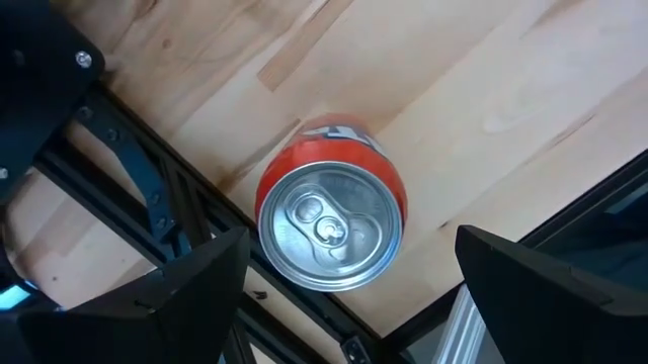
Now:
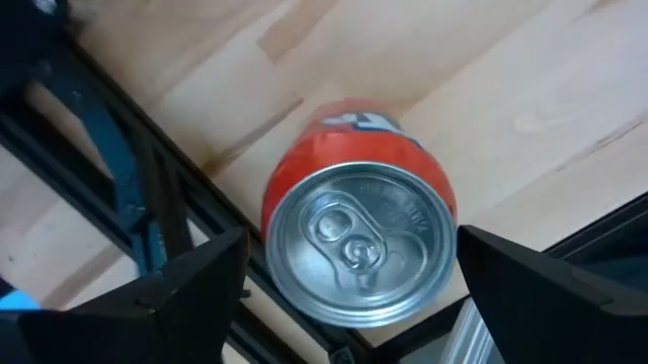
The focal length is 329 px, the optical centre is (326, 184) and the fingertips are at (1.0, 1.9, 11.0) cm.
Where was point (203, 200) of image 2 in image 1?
[219, 213]
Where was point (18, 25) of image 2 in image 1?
[64, 79]
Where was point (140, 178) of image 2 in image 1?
[168, 196]
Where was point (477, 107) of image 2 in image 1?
[449, 114]
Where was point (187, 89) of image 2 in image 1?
[200, 119]
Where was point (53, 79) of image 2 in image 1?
[92, 120]
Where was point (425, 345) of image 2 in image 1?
[428, 332]
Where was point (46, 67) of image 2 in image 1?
[86, 111]
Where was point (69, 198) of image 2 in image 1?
[106, 220]
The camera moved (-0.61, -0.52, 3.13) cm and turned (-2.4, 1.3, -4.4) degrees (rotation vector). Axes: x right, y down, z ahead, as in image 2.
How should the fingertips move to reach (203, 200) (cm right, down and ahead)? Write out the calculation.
Same point in image 1: (219, 213)
Lens distortion: small
Without the rotation = (219, 213) rotated by (2.4, -1.3, 4.4) degrees = (210, 191)
Parallax in y = 191 − 200 = -9 px, too small to triangulate
Estimated depth ≈ 20.9 cm
Right of the camera = (x − centre x) × depth / focal length = (203 − 326) × 20.9 / 329 = -7.8 cm
Down from the camera = (y − centre y) × depth / focal length = (200 − 184) × 20.9 / 329 = 1.0 cm
Offset = (right, down, depth) − fingertips = (-7.8, 1.0, 20.9) − (1.0, 1.9, 11.0) = (-8.8, -0.9, 9.9) cm
Is that point where the fingertips would close? no
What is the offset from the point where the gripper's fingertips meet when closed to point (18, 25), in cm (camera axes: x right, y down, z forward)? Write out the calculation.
Same point in image 1: (64, 79)
Lens distortion: small
Without the rotation = (64, 79) rotated by (2.4, -1.3, 4.4) degrees = (57, 41)
Parallax in x = 57 − 18 = 39 px
Pixels from centre = 57 − 326 = -269 px
Depth = (focal length × move right − pixels from centre × move ahead) / parallax = (329 × (-0.61) − (-269) × 3.13) / 39 = (-200.69 − (-841.97)) / 39 = 641.28 / 39 = 16.4 cm
Right of the camera ≈ -15.5 cm
Down from the camera ≈ -8.0 cm
Offset = (right, down, depth) − fingertips = (-15.5, -8.0, 16.4) − (1.0, 1.9, 11.0) = (-16.5, -9.9, 5.4) cm
Is that point where the fingertips would close? no
